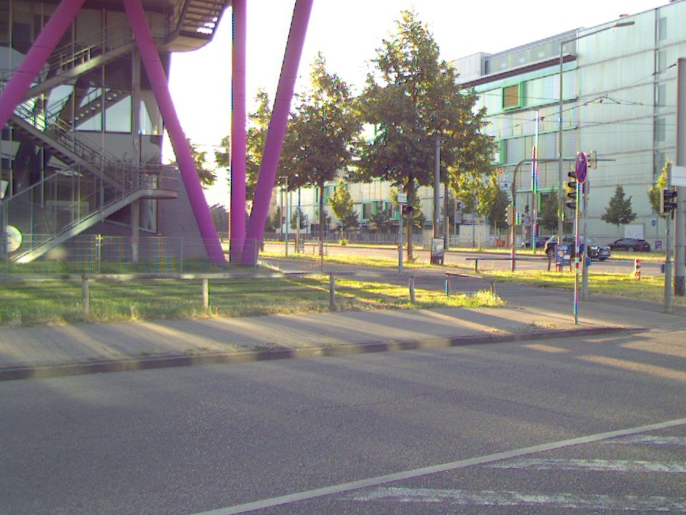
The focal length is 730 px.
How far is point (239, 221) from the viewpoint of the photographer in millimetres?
33126

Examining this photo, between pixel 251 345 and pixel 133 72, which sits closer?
pixel 251 345

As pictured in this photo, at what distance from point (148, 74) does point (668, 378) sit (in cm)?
2712

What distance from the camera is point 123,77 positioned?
35.6 m

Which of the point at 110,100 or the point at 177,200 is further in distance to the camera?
the point at 110,100

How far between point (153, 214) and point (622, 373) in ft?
101

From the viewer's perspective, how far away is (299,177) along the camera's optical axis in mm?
48216

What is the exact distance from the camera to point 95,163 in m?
32.4

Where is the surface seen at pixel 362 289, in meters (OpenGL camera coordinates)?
(0.52, -0.81, -19.46)

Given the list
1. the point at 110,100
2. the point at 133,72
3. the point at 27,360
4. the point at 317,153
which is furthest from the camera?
the point at 317,153

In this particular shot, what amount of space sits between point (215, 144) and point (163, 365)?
170 feet

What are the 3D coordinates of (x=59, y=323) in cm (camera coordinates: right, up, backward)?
(-442, -98, -1166)

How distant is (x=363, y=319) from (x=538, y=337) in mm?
3031

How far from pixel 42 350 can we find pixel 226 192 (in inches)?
943

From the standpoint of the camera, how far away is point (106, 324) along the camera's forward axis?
38.1 ft

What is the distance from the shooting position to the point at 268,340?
34.0ft

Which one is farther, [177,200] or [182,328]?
[177,200]

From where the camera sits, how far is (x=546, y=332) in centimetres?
1281

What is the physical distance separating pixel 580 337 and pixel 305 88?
4031 centimetres

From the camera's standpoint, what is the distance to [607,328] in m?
13.5

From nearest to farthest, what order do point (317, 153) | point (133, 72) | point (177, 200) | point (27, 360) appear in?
1. point (27, 360)
2. point (133, 72)
3. point (177, 200)
4. point (317, 153)

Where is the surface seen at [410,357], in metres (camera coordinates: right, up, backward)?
(0.90, -1.27, -9.73)

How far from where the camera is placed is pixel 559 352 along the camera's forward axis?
33.6ft
